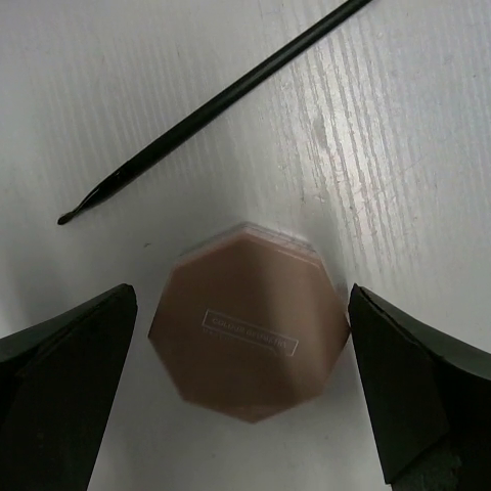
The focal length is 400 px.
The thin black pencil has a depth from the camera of 14.4 cm.
